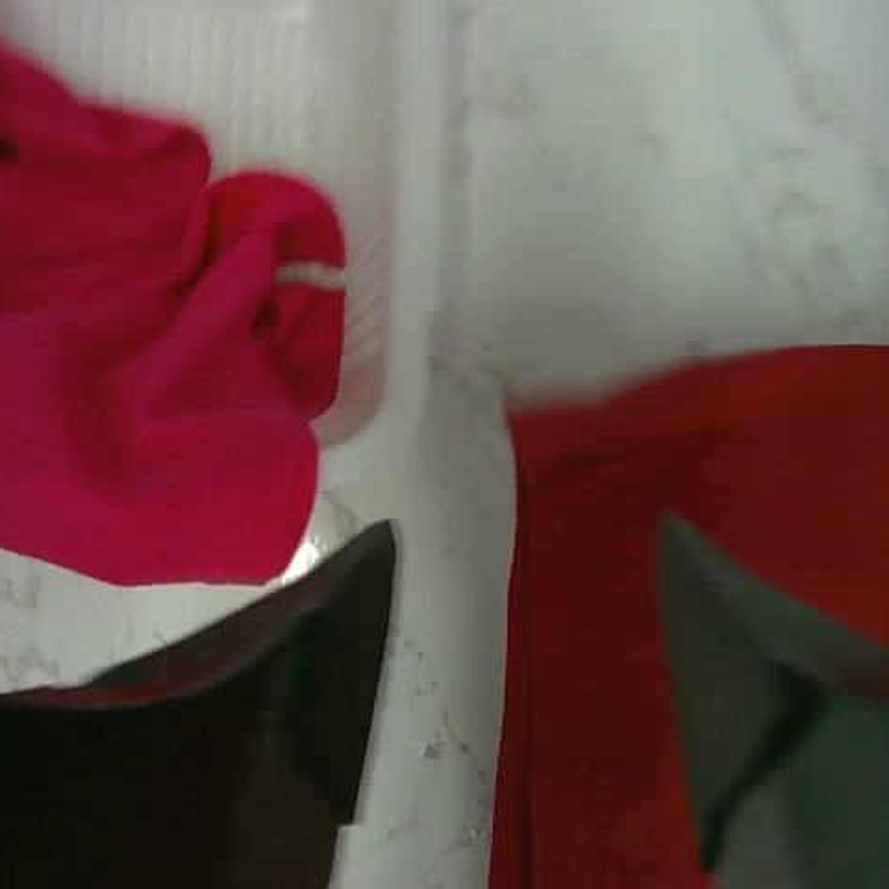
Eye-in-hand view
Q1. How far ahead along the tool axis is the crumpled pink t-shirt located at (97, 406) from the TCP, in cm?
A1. 7 cm ahead.

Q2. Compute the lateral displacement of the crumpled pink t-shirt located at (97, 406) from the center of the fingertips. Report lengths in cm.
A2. That's 13 cm to the left.

